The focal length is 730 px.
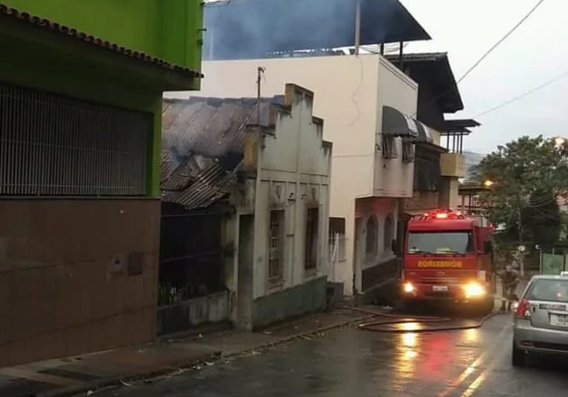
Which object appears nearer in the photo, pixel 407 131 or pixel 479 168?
pixel 407 131

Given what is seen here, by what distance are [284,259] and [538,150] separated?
1266 inches

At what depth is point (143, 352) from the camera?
11287 mm

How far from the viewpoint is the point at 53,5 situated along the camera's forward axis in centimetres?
976

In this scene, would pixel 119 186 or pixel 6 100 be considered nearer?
pixel 6 100

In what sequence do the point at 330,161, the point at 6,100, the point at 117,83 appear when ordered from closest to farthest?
1. the point at 6,100
2. the point at 117,83
3. the point at 330,161

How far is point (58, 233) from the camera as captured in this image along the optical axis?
10085 mm

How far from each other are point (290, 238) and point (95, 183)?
26.4 ft

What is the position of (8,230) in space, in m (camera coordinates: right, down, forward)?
(-3.48, 0.41, 9.18)

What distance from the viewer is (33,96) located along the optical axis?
9.68 meters

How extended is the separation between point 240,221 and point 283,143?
291 cm

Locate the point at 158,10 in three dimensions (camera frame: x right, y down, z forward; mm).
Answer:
(-2101, -3133, 12151)

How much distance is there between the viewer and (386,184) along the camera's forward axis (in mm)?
26035

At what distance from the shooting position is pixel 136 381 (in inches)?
371

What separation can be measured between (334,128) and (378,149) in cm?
167

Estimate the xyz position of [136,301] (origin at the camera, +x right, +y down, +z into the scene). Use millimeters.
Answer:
(-2424, 1689, 11980)

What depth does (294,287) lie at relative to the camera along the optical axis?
1880cm

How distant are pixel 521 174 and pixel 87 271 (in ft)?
130

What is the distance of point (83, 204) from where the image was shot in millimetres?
10617

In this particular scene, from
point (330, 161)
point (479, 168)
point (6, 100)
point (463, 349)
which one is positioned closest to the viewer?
point (6, 100)

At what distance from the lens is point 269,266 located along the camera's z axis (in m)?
17.2

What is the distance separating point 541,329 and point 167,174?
8933 mm

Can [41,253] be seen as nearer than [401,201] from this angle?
Yes
